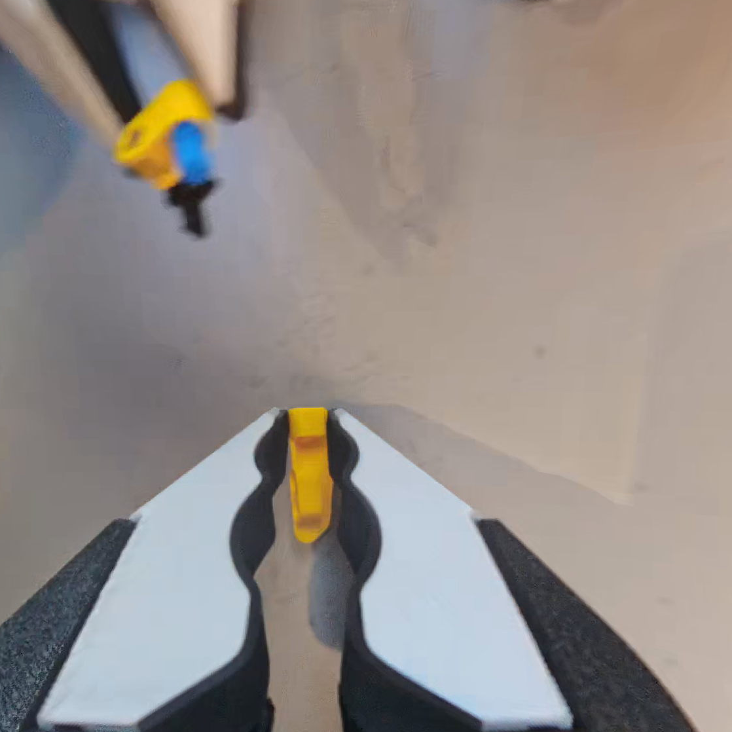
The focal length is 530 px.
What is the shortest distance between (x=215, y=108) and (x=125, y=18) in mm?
181

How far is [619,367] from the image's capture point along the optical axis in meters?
0.13

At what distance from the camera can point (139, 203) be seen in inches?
8.07

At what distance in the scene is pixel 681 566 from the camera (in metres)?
0.12

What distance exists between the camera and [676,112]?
0.474 ft

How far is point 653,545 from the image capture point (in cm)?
12.2

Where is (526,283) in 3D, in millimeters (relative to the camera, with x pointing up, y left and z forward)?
(19, -40, 147)

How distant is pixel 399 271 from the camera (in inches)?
6.33

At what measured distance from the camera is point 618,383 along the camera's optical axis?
133mm

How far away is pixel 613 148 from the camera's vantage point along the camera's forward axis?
14.8 centimetres

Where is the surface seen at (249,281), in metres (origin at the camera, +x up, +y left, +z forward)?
(0.026, 0.040, 0.179)

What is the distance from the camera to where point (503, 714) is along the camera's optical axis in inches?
2.32

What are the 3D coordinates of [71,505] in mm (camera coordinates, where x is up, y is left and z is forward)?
(-55, 116, 189)
